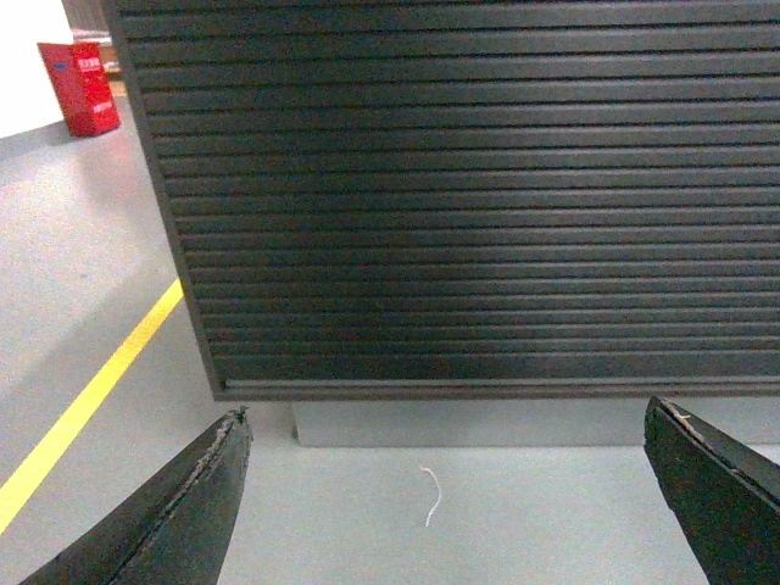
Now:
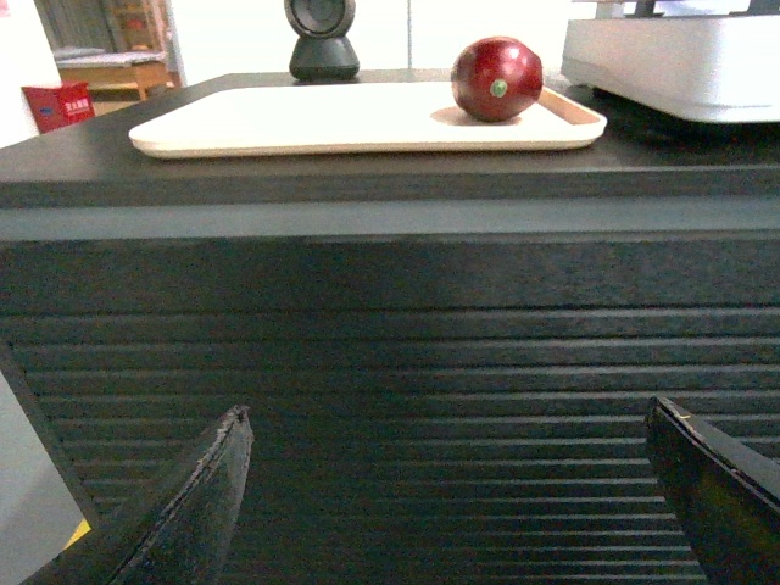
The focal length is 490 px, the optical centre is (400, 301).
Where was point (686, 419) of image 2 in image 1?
on the gripper
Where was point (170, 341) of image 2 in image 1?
[265, 211]
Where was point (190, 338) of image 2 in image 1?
[278, 208]
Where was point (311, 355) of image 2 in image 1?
[350, 218]
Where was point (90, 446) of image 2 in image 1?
[205, 291]
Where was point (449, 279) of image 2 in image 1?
[431, 168]
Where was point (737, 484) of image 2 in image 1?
on the gripper
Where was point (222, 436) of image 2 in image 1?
on the gripper
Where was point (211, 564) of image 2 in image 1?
on the gripper
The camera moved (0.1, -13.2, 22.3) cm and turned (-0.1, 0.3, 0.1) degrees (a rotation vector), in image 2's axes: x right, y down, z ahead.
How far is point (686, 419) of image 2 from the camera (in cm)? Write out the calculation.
Match in image 1: it moves with the camera, so can't triangulate
Estimated depth ≈ 8.8 cm
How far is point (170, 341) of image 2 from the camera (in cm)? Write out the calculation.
Match in image 1: (265, 211)
Lens distortion: small
Without the rotation = (265, 211) rotated by (0.1, -0.3, -0.1) degrees = (262, 210)
Shift in y = 210 - 341 = -131 px
Pixels from centre = 210 - 301 = -91 px
Depth = (focal length × move down - pixels from centre × move ahead) / shift = (490 × (-13.2) - (-91) × 22.3) / (-131) = (-6468 - (-2029.3)) / (-131) = -4438.7 / (-131) = 33.9 cm
